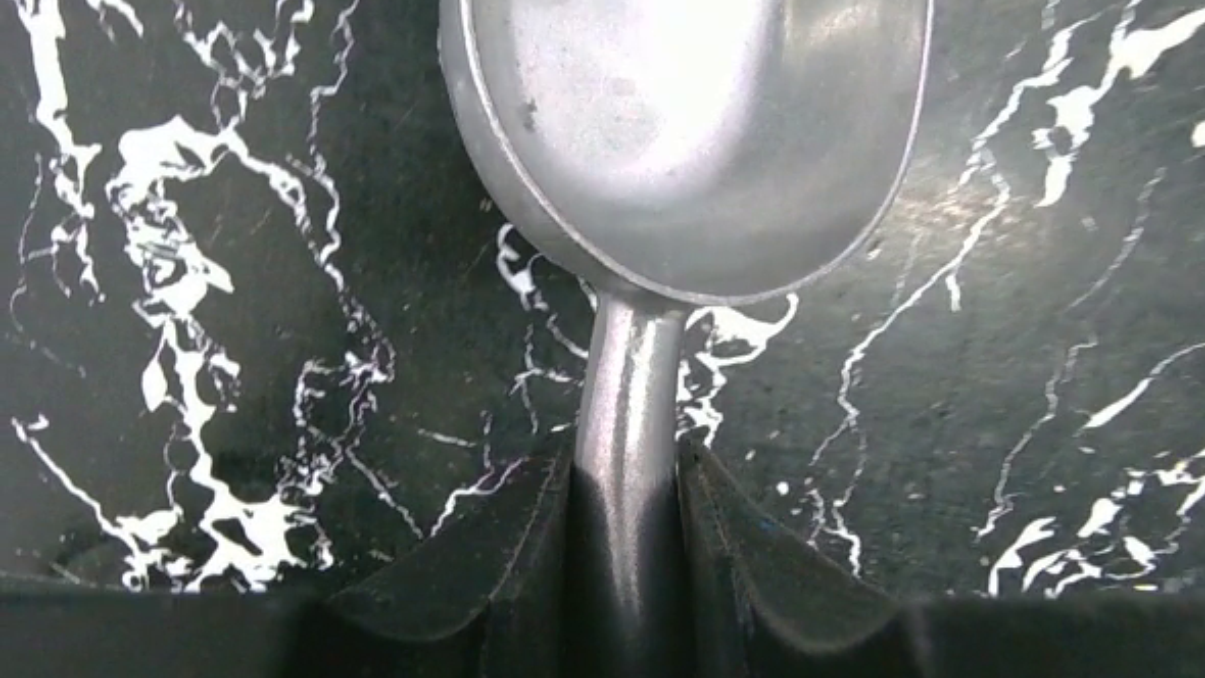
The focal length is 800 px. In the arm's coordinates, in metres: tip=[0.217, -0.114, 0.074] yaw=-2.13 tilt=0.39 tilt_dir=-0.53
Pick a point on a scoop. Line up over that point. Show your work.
Scoop: pixel (685, 70)
Where the gripper would land: (628, 459)
Offset right in the picture ≈ 0.008 m
Offset up in the picture ≈ 0.066 m
Picture right, in the arm's axes = (cos(yaw), sin(yaw)) = (cos(-2.13), sin(-2.13)) = (-0.531, -0.848)
Picture up, in the arm's axes = (-sin(yaw), cos(yaw)) = (0.848, -0.531)
Move = offset right * picture right + offset up * picture up = 0.008 * (-0.531, -0.848) + 0.066 * (0.848, -0.531) = (0.052, -0.042) m
Goal = tip + move = (0.217, -0.114) + (0.052, -0.042) = (0.269, -0.156) m
Length of the move = sqrt(0.052^2 + (-0.042)^2) = 0.067 m
Lined up already (within 0.02 m)? 0.067 >= 0.02, so no
